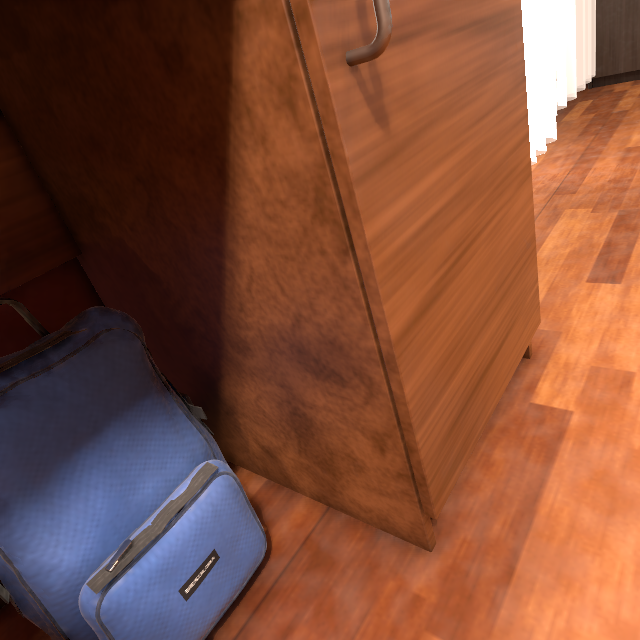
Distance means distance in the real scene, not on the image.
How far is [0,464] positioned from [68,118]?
1.200 ft

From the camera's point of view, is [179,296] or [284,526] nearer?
[179,296]

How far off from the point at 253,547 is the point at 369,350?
1.038 feet

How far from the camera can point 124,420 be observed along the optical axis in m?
0.505

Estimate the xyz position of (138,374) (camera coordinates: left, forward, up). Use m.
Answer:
(0.199, 0.519, -0.060)

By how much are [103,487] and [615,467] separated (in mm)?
618

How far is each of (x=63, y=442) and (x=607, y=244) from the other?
45.13 inches

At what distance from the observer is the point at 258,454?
72.8cm

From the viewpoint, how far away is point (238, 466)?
80.7 centimetres

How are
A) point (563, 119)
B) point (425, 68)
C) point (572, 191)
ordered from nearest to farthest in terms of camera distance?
point (425, 68) < point (572, 191) < point (563, 119)

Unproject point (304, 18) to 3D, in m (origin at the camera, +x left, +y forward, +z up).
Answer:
(0.010, 0.302, 0.193)

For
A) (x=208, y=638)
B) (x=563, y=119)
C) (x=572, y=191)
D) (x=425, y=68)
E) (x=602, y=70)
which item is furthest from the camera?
(x=602, y=70)

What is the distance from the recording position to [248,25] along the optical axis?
0.327m

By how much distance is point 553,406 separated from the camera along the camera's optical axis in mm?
727

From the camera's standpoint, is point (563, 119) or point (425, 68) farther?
point (563, 119)

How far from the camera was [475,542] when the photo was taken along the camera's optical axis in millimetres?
579

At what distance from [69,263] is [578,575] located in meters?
0.789

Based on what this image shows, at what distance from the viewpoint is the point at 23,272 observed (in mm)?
641

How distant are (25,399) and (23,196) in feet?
1.084

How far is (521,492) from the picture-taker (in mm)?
619

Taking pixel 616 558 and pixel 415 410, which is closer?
pixel 415 410

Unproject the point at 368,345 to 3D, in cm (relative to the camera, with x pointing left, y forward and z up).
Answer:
(-4.5, 43.8, -2.4)

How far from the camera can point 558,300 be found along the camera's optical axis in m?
0.958
